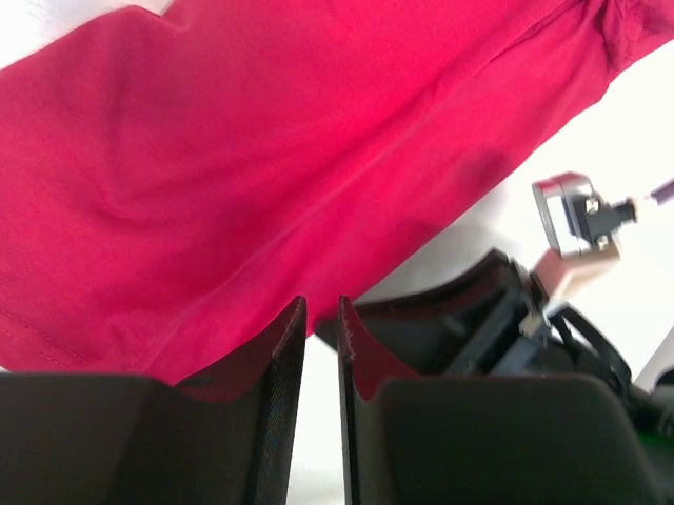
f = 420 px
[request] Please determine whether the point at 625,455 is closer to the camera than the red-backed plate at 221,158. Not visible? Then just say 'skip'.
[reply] skip
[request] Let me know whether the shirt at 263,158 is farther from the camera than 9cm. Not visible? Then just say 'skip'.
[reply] yes
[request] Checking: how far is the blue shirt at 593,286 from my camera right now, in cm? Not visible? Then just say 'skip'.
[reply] skip
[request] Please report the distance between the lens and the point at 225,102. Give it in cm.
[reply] 18.4cm
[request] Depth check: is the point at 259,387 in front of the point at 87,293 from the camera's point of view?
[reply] yes
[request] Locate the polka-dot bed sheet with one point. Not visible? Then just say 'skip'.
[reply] skip
